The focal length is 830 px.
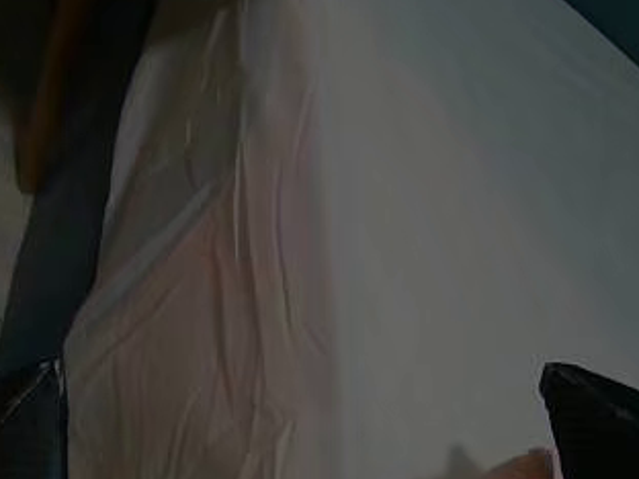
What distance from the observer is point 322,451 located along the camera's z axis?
16.37 inches

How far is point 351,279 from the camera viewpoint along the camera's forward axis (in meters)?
0.488

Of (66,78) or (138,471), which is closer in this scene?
(138,471)

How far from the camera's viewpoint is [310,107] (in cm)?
55.9

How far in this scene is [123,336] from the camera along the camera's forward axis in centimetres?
56.1

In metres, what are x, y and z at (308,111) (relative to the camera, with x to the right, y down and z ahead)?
(-0.006, -0.086, 0.556)

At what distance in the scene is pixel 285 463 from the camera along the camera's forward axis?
414 millimetres

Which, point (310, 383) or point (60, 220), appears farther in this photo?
point (60, 220)

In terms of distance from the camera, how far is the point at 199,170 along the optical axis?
584 mm

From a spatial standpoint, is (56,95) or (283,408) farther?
(56,95)

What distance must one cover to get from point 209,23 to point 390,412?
14.11 inches

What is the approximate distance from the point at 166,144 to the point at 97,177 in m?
0.136

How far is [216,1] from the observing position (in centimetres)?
66.4

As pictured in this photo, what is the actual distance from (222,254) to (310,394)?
12.5 cm

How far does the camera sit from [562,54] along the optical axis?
3.216 feet

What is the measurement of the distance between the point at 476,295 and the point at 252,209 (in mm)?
172

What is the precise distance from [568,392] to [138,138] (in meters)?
0.612

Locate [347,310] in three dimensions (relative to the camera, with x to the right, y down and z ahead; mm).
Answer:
(17, 40, 473)

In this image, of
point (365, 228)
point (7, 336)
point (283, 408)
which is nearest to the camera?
point (283, 408)

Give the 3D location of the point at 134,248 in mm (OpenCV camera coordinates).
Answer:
(-136, 6, 607)

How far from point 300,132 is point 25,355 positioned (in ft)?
1.160

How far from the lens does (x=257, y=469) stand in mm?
420

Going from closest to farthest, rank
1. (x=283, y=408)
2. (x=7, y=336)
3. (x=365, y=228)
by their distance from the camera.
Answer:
(x=283, y=408), (x=365, y=228), (x=7, y=336)
